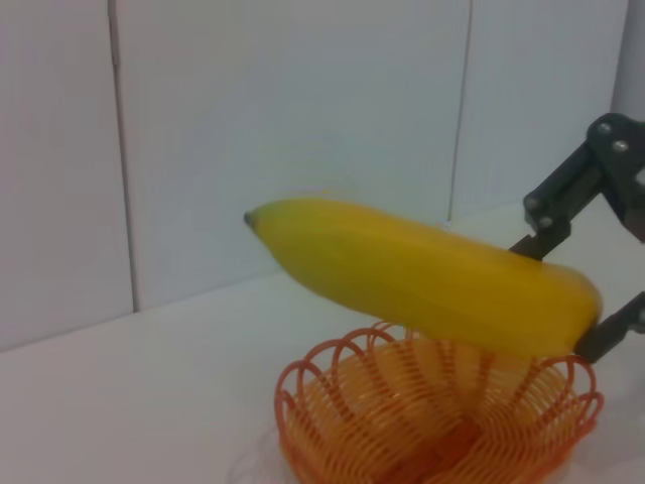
Query: At what distance from the camera does point <612, 269> appear? Round it.
Result: I'd estimate 23 inches.
Query: Compute the depth of the point at <283, 121> in camera coordinates. Round it.
Result: Estimated at 20 inches.
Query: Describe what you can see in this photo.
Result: A dark gripper at the right holds a yellow, banana-like object above an orange basket. The basket sits on a plain white surface, with pale panels standing behind it.
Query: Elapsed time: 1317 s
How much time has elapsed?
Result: 1317 seconds
Query: What depth does the camera see the basket at <433, 429> at? Round it.
Result: 13 inches.
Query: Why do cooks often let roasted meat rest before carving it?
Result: Resting helps the meat hold on to its juices when it is cut.
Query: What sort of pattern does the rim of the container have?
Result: The rim is edged with a row of open, looped arches.
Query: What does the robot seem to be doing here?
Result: Moving a yellow object into or out of a container
Query: Length of the straight line joining the point at <283, 121> and the basket at <433, 429>? Round it.
Result: Roughly 11 inches in a straight line.
